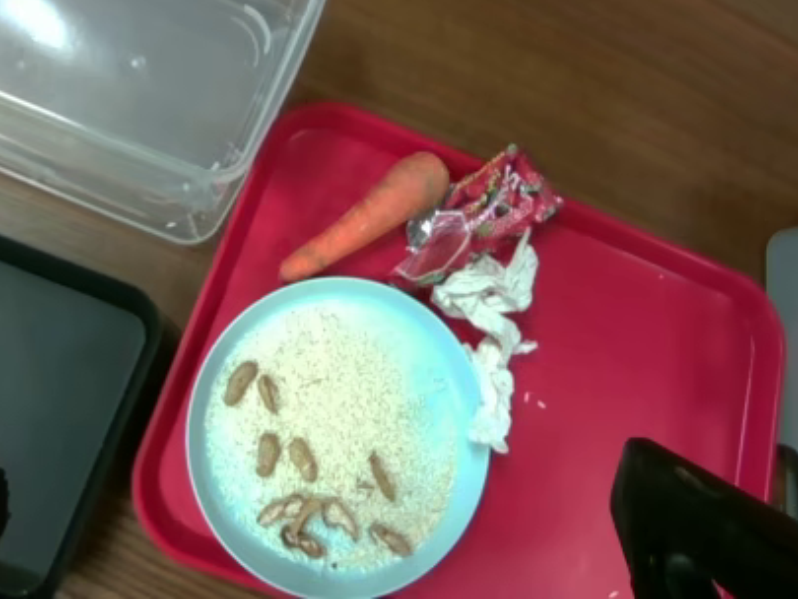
Give me the side offset to the orange carrot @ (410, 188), measured from the fingertips.
Options: 7 centimeters to the left | 7 centimeters to the right
=> 7 centimeters to the right
Looking at this frame, how far are the fingertips from the red tray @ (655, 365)?
Options: 44 centimeters | 165 centimeters | 319 centimeters | 85 centimeters
=> 44 centimeters
Is the pale blue-white plate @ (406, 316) inside 10 centimeters of the manipulator's finger tips?
Options: No | Yes
=> No
How far forward along the gripper's axis does the orange carrot sit relative to the gripper's fingertips?
Options: 9 centimeters | 5 centimeters | 32 centimeters | 17 centimeters
=> 32 centimeters
